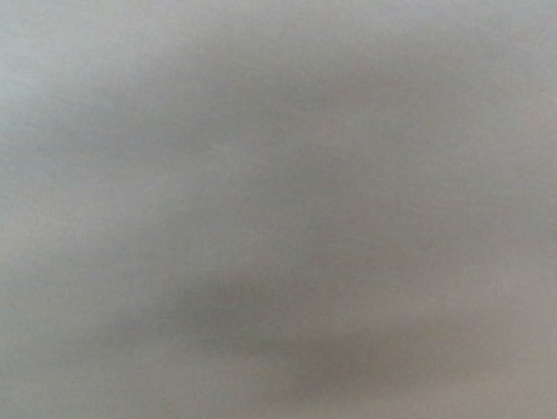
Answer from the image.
what depth is the point at (417, 292) at Answer: 25.2 cm.
Depth estimate for the point at (446, 391), please. Answer: 26.2 cm.
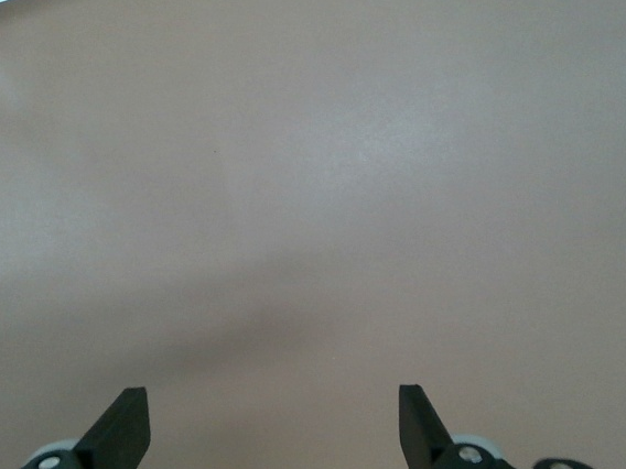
what depth is the point at (165, 94) at Answer: 60.8 cm.
Depth estimate for the point at (186, 273), please. Answer: 63.3 cm.
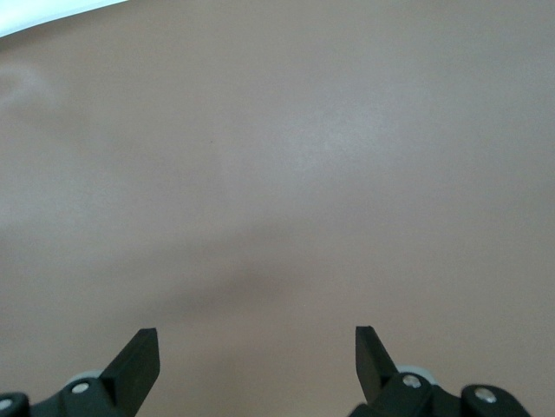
what depth is the point at (228, 227) at Answer: 63.4 cm.
Depth estimate for the point at (433, 401), please. Answer: 10.2 cm.
